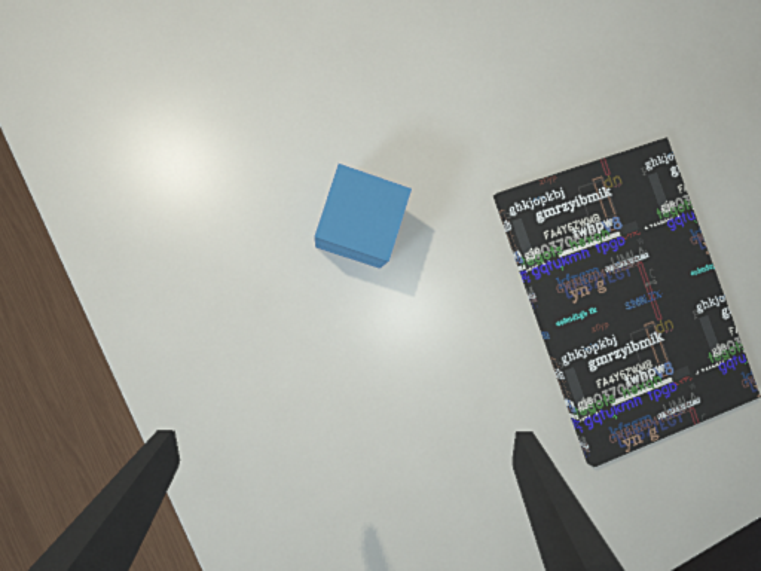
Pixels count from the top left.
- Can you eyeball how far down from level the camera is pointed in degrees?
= 82
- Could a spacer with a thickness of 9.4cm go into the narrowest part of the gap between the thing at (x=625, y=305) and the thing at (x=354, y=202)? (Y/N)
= N
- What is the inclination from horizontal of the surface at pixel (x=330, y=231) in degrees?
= 1
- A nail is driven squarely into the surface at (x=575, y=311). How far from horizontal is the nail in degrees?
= 90
